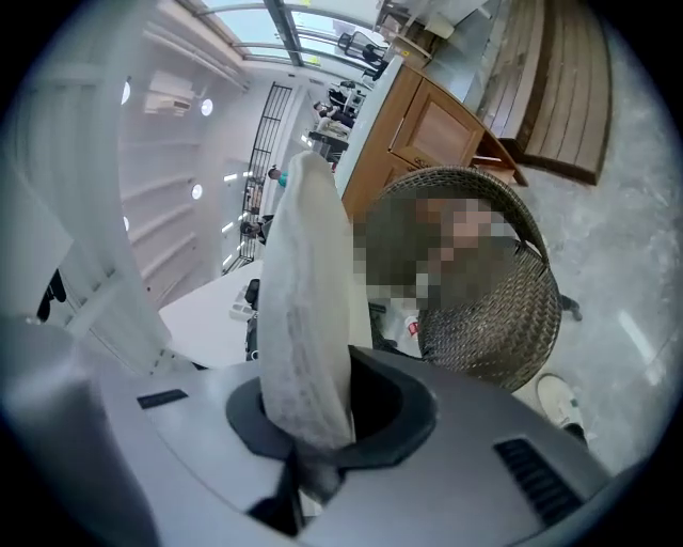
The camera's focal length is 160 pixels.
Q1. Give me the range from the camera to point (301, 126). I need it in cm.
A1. about 475.0cm

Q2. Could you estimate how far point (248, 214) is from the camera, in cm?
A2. about 643.2cm

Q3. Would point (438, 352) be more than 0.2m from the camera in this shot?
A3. yes

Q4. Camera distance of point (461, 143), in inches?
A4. about 15.0in

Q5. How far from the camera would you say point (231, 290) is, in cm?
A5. about 413.1cm

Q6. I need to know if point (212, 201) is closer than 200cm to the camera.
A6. no

